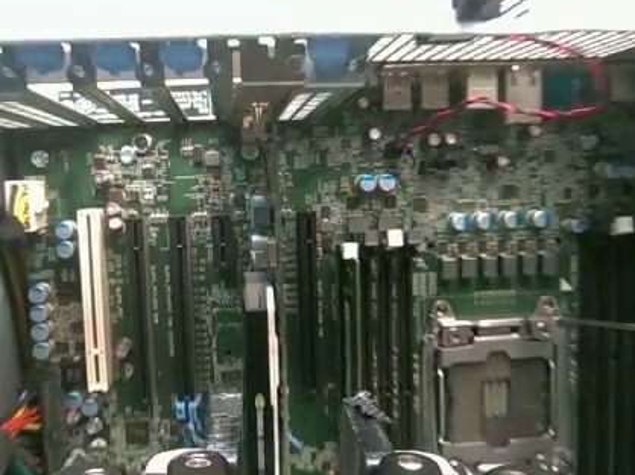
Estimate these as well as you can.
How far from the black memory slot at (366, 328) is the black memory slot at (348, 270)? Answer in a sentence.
The straight-line distance between the black memory slot at (348, 270) and the black memory slot at (366, 328) is 1.4 inches.
